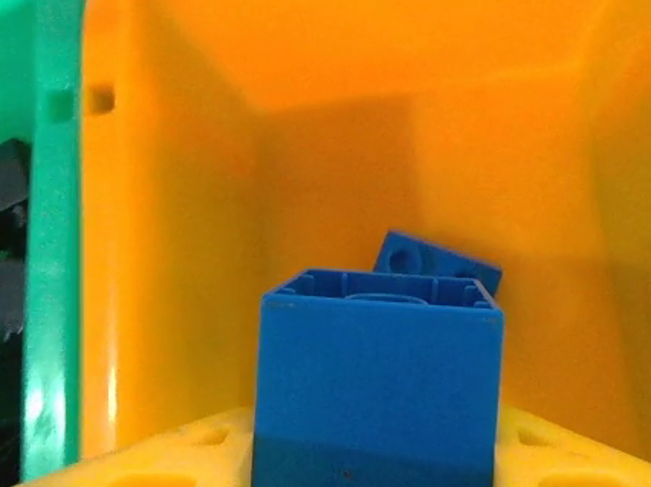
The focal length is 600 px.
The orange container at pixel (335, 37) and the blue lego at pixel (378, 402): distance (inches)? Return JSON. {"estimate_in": 3.9}
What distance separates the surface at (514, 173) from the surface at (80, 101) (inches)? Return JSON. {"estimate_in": 4.5}
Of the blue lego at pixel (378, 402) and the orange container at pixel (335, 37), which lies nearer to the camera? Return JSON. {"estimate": "blue lego"}
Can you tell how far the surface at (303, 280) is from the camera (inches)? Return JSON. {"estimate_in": 3.7}
